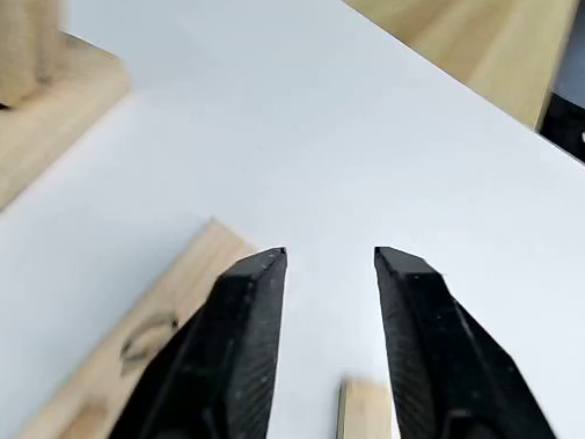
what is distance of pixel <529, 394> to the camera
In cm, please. 5 cm
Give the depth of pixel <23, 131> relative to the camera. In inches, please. 7 in
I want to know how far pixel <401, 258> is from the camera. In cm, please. 8 cm
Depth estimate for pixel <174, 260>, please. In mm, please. 187 mm
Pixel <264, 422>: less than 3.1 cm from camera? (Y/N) N
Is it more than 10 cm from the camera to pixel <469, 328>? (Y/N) N
